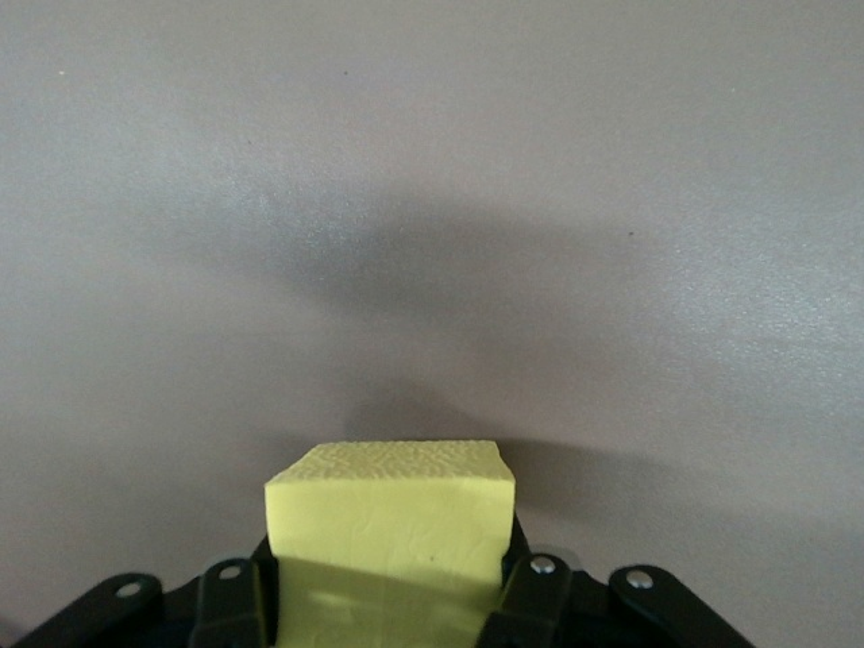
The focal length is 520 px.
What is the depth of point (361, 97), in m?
0.194
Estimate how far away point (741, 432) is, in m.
0.169
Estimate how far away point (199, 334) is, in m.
0.222
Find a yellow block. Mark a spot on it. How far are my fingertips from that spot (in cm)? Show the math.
Where the fingertips would meet: at (400, 516), depth ≈ 16.4 cm
Yellow block: at (388, 532), depth ≈ 12.2 cm
Forward = object depth - fingertip depth = 12.2 - 16.4 = -4.2 cm
Right of the fingertips ≈ 0.0 cm
Down from the fingertips ≈ -1.1 cm
Straight-line distance = √(forward² + right² + down²) = √((-4.2)² + 0.0² + (-1.1)²) = 4.3 cm
